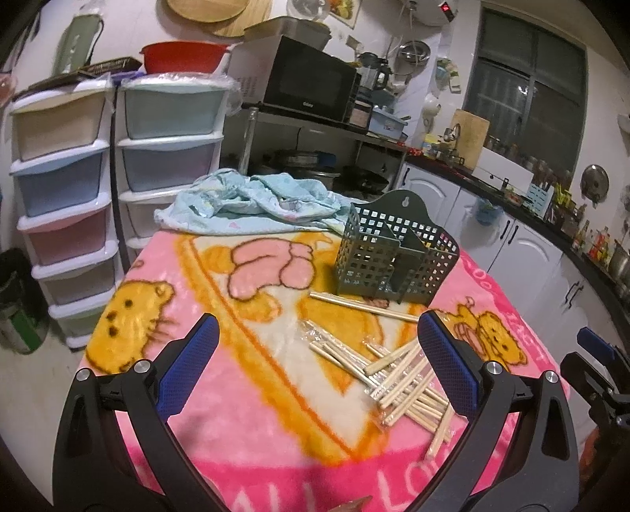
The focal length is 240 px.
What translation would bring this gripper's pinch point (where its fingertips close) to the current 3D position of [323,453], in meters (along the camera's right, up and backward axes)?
(0.008, -0.143, -0.028)

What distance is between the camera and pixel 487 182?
1544 mm

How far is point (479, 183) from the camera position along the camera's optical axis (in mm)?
1352

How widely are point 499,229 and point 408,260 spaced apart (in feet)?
4.210

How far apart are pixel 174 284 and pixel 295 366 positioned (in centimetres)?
19.2

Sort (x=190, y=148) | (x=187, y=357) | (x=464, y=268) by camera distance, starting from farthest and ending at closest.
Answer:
(x=190, y=148), (x=464, y=268), (x=187, y=357)

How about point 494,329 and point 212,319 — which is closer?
point 212,319

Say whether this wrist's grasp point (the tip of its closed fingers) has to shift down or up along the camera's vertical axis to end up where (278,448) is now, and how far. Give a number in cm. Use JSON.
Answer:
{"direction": "down", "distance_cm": 13.4}

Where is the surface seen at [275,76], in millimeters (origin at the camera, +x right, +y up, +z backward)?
(-123, 548, -615)

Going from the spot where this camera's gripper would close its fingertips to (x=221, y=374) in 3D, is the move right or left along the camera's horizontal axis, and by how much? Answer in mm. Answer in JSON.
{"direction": "left", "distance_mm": 92}

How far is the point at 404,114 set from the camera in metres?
1.606

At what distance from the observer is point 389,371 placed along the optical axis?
0.815 feet

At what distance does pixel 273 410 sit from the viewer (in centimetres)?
18.8

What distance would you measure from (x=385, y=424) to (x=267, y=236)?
14.33 inches

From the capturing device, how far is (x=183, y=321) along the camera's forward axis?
0.244 metres

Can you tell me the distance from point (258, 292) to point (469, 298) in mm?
411

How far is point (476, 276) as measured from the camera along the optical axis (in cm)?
53.0

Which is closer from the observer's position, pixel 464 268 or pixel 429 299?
pixel 429 299

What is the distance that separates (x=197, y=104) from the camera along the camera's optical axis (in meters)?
0.530

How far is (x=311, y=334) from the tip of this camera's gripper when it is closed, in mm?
161

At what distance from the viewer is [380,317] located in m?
0.333

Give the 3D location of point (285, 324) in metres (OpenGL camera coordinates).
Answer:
(-0.035, -0.089, -0.284)

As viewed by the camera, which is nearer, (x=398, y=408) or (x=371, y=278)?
(x=398, y=408)

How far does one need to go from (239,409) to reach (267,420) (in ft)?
0.090

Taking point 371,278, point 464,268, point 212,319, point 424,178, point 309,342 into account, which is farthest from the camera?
point 424,178

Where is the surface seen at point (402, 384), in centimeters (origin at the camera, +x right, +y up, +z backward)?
(9.7, -14.7, -22.6)

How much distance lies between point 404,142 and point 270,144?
0.972 meters
